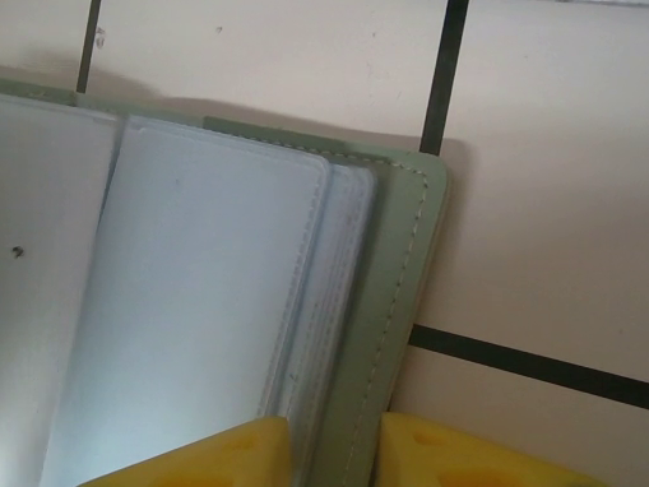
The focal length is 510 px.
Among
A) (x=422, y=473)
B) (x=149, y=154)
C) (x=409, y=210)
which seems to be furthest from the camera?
(x=149, y=154)

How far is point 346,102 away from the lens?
0.331 ft

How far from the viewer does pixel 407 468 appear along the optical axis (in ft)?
0.226

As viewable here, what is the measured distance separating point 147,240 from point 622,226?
0.298ft

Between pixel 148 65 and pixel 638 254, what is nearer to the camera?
pixel 638 254

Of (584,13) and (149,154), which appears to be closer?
(584,13)

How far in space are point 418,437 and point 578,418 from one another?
2.6cm

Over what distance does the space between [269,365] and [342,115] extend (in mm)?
51

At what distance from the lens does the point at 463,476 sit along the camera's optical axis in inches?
2.72

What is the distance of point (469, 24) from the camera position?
91mm

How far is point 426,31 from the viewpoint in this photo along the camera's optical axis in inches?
3.72

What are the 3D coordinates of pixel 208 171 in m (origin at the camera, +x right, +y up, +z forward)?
(-0.024, 0.015, 0.104)

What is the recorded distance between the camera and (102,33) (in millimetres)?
135

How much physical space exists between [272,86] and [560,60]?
2.23 inches

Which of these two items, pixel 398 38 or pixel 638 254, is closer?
pixel 638 254

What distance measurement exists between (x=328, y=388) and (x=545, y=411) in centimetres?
3.7

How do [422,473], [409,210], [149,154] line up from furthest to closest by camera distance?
[149,154] → [409,210] → [422,473]

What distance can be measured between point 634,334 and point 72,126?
0.125 m

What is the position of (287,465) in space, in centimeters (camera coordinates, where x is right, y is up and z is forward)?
(-0.7, -4.0, 9.0)

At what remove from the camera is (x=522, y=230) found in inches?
3.33

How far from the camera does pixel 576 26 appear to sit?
83 millimetres

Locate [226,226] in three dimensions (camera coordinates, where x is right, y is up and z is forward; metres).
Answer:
(-0.020, 0.003, 0.100)

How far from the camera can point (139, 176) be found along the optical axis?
0.112 meters
